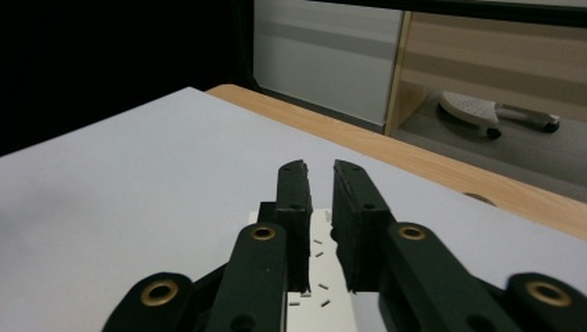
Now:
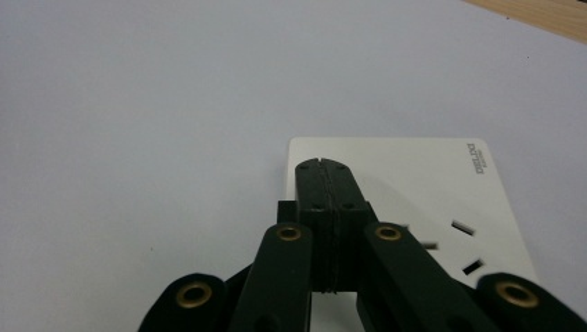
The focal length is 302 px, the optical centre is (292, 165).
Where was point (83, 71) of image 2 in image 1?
[137, 185]
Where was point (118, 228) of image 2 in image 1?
[164, 259]
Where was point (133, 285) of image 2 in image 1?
hidden
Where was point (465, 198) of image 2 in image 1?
[320, 231]
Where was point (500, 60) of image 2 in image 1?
hidden
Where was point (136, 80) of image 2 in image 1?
[168, 189]
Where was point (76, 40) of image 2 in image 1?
[132, 169]
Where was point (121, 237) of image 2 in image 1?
[166, 262]
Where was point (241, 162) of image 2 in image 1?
[226, 227]
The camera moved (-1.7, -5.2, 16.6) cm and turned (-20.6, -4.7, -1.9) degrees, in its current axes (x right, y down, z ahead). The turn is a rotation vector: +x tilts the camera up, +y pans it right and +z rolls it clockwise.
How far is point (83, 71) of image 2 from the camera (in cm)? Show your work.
Match in image 1: (137, 185)
Lens distortion: small
With the camera's turn undone = (137, 185) rotated by (20.6, 4.7, 1.9) degrees = (162, 70)
Parallax in x = 162 - 83 = 79 px
Pixels from centre = 162 - 292 = -130 px
Depth = (focal length · move right - pixels from centre · move ahead) / parallax = (302 · (-1.7) - (-130) · 16.6) / 79 = (-513.4 - (-2158)) / 79 = 1644.6 / 79 = 20.8 cm
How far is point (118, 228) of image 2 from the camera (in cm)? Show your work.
Match in image 1: (164, 259)
Lens distortion: small
With the camera's turn undone = (164, 259) rotated by (20.6, 4.7, 1.9) degrees = (196, 143)
Parallax in y = 143 - 228 = -85 px
Pixels from centre = 143 - 165 = -22 px
Depth = (focal length · move down - pixels from centre · move ahead) / parallax = (302 · (-5.2) - (-22) · 16.6) / (-85) = (-1570.4 - (-365.2)) / (-85) = -1205.2 / (-85) = 14.2 cm
